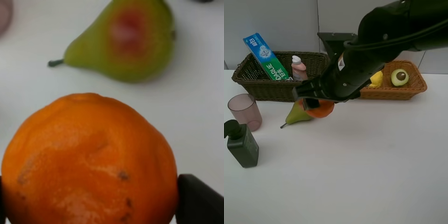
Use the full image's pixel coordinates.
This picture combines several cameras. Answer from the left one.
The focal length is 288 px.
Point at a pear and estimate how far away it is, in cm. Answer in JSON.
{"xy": [127, 39], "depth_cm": 20.8}
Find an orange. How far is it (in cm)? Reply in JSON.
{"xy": [89, 162], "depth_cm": 9.5}
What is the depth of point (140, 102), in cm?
26.3
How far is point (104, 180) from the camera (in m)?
0.092
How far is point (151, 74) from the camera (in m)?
0.223
